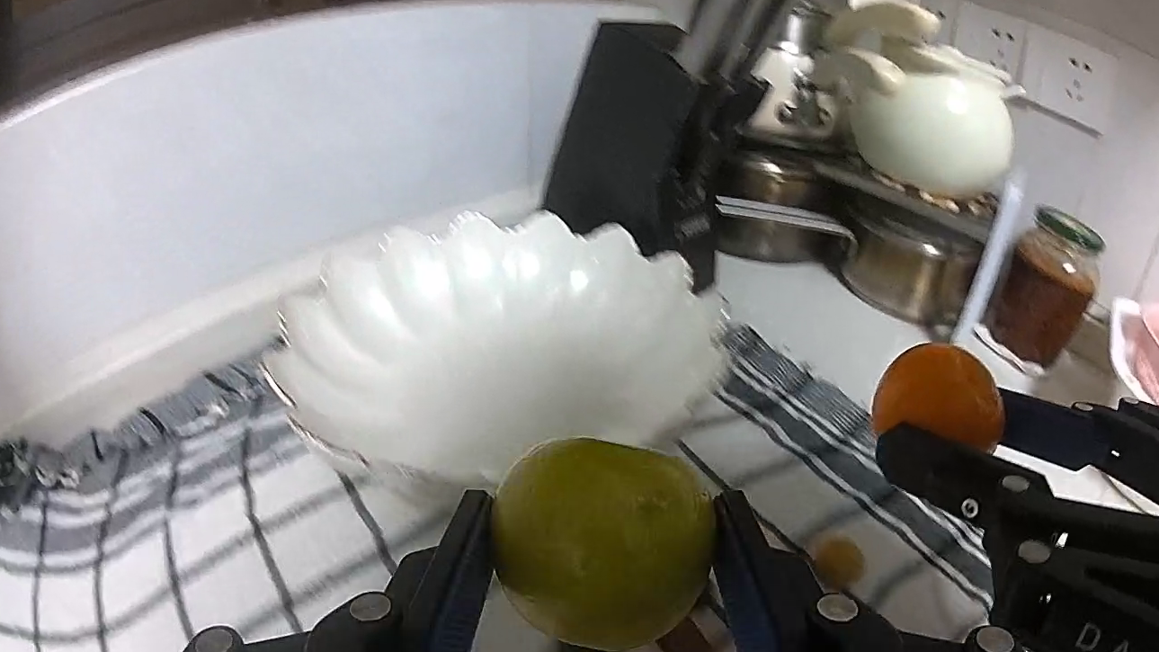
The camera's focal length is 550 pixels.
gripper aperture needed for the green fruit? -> 1.7 inches
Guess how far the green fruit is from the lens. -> 3.7 inches
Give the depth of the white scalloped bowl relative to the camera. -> 15.7 inches
